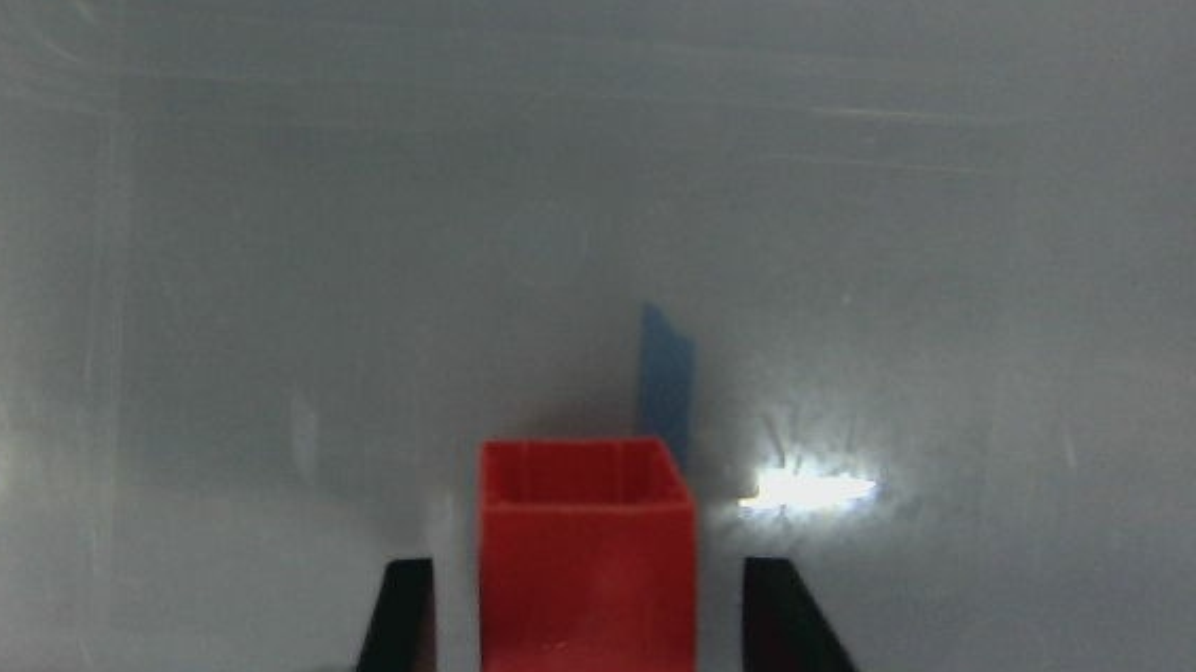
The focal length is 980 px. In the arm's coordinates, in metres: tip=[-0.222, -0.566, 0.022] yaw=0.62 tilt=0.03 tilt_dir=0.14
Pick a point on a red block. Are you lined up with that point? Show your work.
Red block: pixel (586, 518)
Where the gripper would land: (598, 604)
Offset right in the picture ≈ -0.004 m
Offset up in the picture ≈ 0.022 m
Picture right, in the arm's axes = (cos(yaw), sin(yaw)) = (cos(0.62), sin(0.62)) = (0.814, 0.581)
Picture up, in the arm's axes = (-sin(yaw), cos(yaw)) = (-0.581, 0.814)
Move = offset right × picture right + offset up × picture up = -0.004 × (0.814, 0.581) + 0.022 × (-0.581, 0.814) = (-0.016, 0.016) m
Goal = tip + move = (-0.222, -0.566) + (-0.016, 0.016) = (-0.238, -0.550) m
Distance to move = √((-0.016)² + 0.016²) = 0.023 m
Lined up (within 0.02 m)? 0.023 ≥ 0.02, so no
